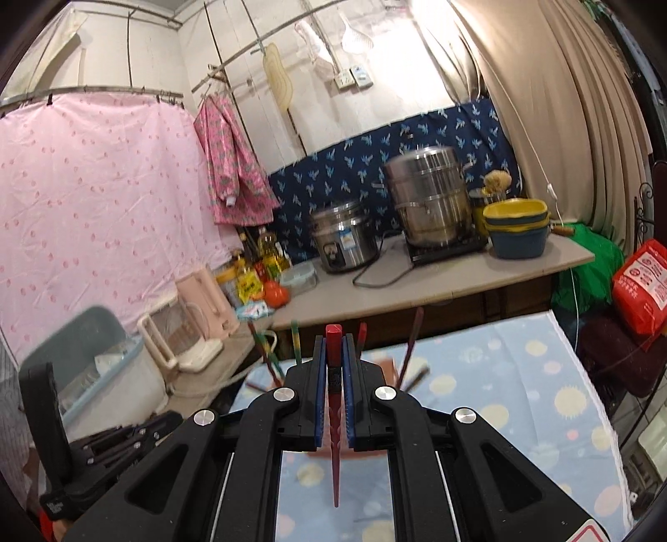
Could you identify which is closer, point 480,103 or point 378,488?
point 378,488

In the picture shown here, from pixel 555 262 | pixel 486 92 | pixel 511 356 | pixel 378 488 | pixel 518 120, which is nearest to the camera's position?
pixel 378 488

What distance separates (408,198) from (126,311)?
1.018m

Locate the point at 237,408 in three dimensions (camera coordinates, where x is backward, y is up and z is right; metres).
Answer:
(-0.536, -0.309, -0.236)

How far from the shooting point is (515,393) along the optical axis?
31.2cm

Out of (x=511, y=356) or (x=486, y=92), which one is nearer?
(x=511, y=356)

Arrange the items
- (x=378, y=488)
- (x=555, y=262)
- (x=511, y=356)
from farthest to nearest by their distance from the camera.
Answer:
1. (x=555, y=262)
2. (x=511, y=356)
3. (x=378, y=488)

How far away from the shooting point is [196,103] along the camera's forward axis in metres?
1.063

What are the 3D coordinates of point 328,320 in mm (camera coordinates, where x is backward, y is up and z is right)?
(-758, -118, -21)

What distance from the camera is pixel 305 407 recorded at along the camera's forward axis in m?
0.074

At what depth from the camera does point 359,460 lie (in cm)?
32.6

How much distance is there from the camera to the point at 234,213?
3.803 feet

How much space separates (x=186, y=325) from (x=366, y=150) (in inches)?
39.35

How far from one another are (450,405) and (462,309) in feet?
1.576

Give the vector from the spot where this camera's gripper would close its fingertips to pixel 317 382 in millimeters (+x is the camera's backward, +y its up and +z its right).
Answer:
(45, 1, -7)

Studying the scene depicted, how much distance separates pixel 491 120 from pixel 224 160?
121.5 centimetres

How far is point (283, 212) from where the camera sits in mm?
1298

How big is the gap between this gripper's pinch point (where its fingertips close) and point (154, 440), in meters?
0.175

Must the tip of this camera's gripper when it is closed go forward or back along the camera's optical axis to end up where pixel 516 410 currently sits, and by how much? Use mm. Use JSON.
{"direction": "forward", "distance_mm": 155}

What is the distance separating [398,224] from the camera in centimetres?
122.3

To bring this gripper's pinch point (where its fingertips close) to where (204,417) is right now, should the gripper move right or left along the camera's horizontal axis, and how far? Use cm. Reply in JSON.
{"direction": "left", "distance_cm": 3.9}

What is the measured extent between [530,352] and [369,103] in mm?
1229

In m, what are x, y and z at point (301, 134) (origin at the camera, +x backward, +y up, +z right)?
(-1.188, 0.758, -0.178)

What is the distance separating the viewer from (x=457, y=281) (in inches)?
26.38

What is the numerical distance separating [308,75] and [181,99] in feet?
2.427

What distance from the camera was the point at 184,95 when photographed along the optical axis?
1.017 meters

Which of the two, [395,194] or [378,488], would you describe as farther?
[395,194]
